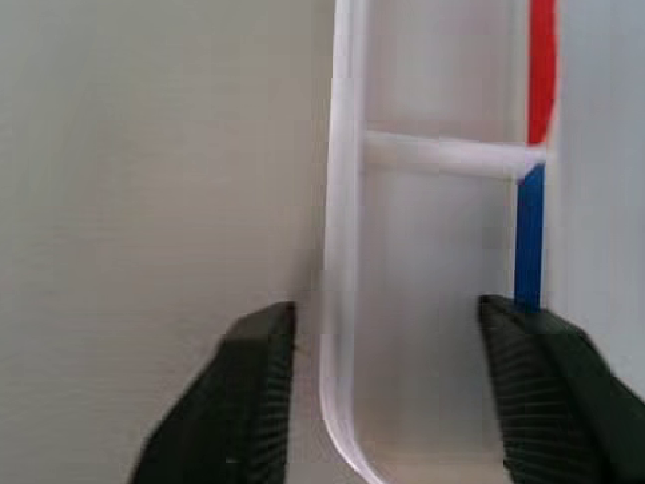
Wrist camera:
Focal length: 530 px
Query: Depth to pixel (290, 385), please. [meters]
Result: 0.097 m
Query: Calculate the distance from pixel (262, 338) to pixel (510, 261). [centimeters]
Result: 5.3 cm
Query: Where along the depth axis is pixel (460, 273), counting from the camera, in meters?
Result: 0.104 m
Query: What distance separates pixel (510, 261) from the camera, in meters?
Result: 0.106 m
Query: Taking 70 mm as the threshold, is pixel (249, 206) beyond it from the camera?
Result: Yes
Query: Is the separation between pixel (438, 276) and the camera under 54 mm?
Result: No
